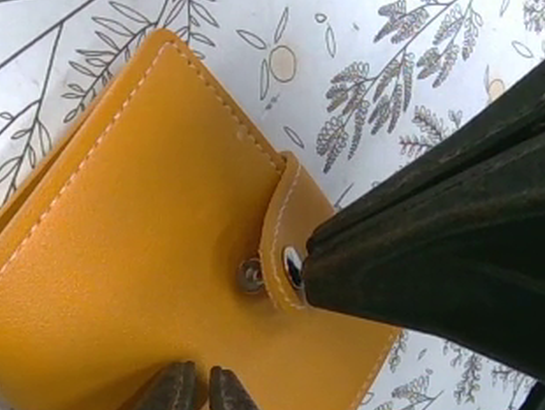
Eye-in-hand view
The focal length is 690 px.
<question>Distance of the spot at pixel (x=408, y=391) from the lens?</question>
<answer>Looks like 22.4 cm.</answer>
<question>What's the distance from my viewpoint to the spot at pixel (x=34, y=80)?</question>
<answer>It's roughly 13.7 cm from the lens.</answer>
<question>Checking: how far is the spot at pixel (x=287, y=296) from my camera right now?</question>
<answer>About 14.6 cm.</answer>
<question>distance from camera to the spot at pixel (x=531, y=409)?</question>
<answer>It's roughly 28.2 cm from the lens.</answer>
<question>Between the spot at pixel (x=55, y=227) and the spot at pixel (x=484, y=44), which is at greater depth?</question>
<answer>My answer is the spot at pixel (x=484, y=44).</answer>
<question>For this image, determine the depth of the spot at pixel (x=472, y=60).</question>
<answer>Roughly 23.8 cm.</answer>
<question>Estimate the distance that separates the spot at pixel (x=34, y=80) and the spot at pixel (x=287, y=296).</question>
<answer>Roughly 6.8 cm in a straight line.</answer>
